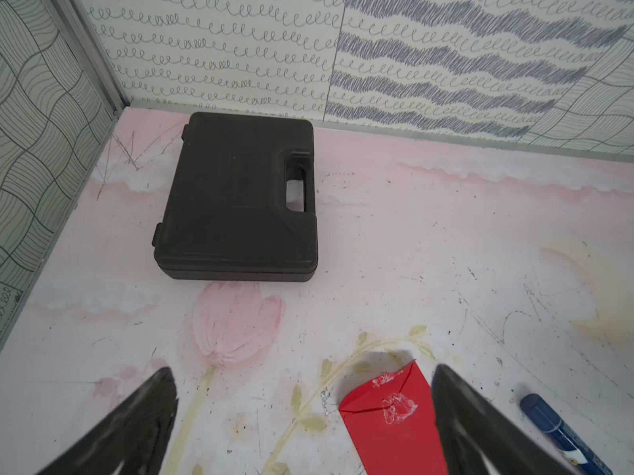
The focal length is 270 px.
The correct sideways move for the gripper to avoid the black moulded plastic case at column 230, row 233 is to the right.
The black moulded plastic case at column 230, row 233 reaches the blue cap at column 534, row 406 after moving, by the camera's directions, 34.4 centimeters to the right, 18.3 centimeters down and 1.0 centimeters back.
